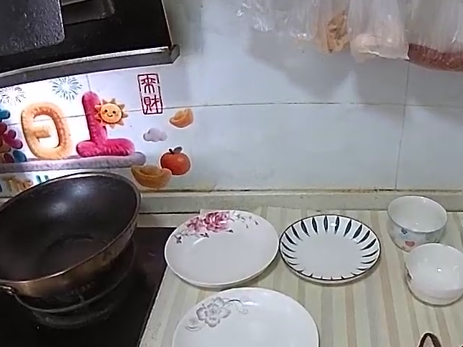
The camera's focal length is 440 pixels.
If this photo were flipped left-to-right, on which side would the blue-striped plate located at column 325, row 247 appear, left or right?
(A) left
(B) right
(A) left
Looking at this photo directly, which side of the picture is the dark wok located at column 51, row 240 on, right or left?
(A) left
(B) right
(A) left
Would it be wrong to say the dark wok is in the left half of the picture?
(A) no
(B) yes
(A) no
